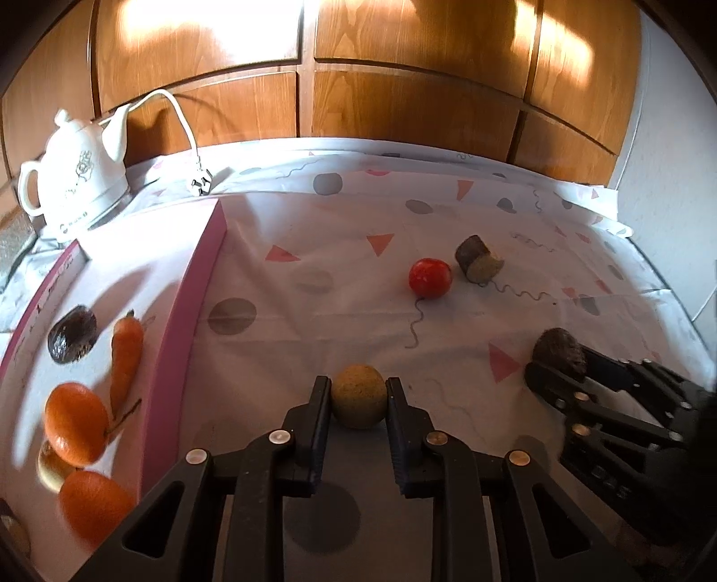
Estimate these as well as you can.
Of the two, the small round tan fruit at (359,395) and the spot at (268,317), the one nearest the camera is the small round tan fruit at (359,395).
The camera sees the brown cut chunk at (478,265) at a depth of 7.3 inches.
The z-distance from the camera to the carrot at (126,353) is 4.3 inches.
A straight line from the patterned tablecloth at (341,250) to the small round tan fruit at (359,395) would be 5.1 inches long.
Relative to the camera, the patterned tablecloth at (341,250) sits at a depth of 8.2 inches.
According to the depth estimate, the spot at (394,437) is 3.4 inches from the camera.
